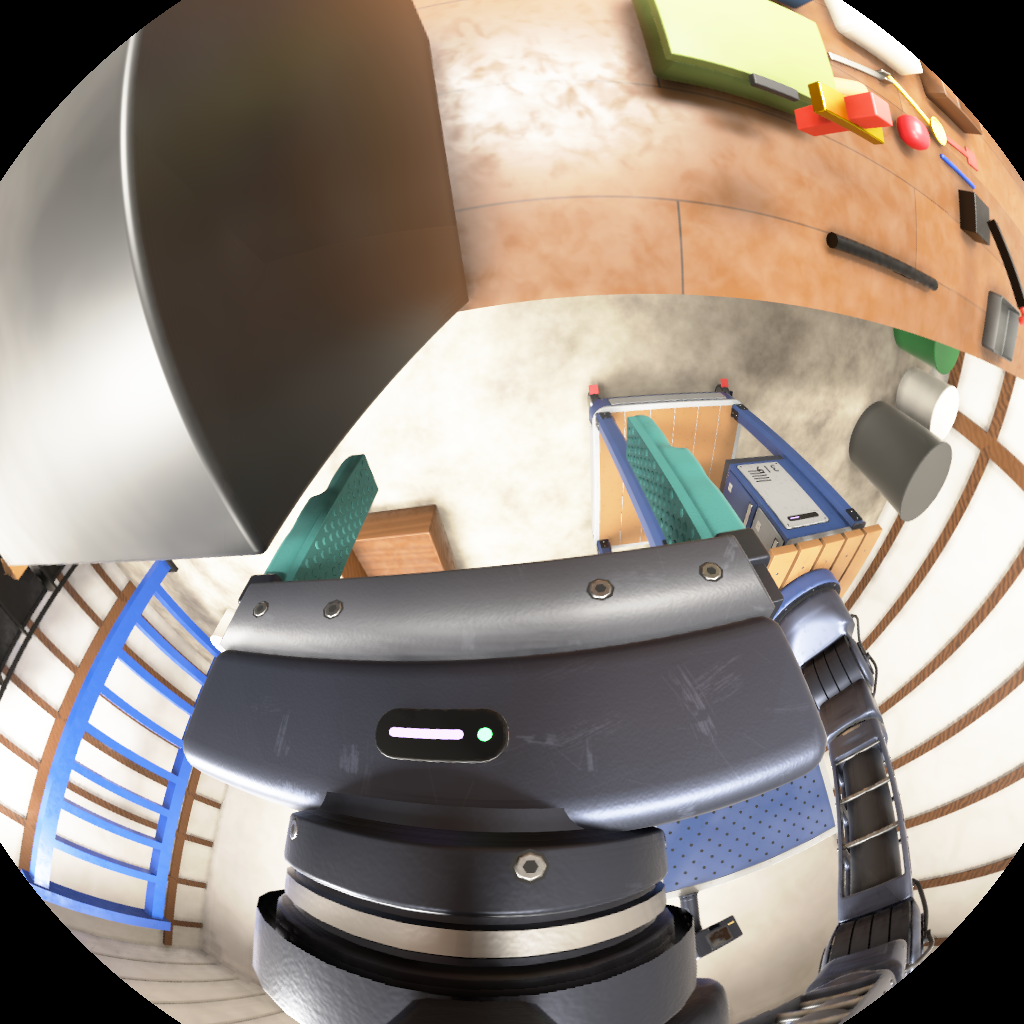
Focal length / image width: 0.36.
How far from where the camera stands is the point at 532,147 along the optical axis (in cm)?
22.2

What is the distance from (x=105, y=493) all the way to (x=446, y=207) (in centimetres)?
30.5

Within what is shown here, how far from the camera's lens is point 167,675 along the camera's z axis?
7.170 ft

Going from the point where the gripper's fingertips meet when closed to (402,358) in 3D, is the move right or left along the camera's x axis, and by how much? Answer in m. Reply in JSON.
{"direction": "left", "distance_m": 0.033}

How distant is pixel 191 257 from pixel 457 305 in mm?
258

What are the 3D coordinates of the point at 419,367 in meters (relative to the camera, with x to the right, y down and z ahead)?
(-0.312, -0.487, 1.147)

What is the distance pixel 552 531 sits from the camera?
1606mm

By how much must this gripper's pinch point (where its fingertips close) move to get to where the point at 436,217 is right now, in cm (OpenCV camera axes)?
(-4.3, -17.2, 3.6)

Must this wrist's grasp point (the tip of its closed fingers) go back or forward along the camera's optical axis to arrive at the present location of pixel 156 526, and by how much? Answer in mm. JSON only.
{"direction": "back", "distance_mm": 105}

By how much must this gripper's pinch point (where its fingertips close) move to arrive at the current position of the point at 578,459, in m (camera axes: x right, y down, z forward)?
(0.262, -0.176, 1.230)

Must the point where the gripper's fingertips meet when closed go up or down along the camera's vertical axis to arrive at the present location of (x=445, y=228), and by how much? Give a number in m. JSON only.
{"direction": "up", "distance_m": 0.189}

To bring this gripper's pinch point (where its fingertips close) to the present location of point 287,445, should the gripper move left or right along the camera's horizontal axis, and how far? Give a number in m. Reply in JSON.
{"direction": "left", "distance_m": 0.033}

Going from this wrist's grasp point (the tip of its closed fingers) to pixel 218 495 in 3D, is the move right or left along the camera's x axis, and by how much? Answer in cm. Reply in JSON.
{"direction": "left", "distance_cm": 3.5}

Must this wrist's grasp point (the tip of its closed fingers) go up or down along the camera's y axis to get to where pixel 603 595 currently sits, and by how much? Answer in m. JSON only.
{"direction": "down", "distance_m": 0.038}

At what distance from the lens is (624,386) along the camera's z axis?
119.4 cm

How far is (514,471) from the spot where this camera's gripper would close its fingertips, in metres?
1.27

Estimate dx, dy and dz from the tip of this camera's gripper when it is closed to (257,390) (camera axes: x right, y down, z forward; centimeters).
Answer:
(-3.5, 0.4, -10.2)

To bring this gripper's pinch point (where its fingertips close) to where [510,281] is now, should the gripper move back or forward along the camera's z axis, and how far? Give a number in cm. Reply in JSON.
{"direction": "forward", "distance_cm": 16.1}

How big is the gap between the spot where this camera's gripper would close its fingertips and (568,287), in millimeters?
265

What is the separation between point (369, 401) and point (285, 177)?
0.214ft
